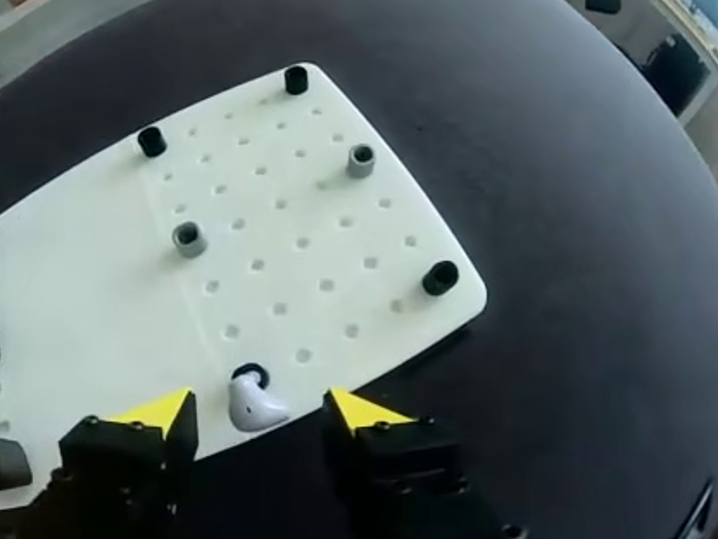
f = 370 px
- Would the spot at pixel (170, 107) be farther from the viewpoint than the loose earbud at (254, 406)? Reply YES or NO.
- YES.
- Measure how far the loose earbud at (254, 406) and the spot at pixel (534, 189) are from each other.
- 17.3 cm.
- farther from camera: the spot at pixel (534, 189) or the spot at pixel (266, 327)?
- The spot at pixel (534, 189).
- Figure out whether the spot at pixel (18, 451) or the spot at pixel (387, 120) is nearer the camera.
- The spot at pixel (18, 451).
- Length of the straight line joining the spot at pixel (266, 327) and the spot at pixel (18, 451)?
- 12.4 cm.
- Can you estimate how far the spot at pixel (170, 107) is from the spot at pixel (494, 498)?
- 25.4 cm.
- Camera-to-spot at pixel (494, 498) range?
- 12.6 cm.
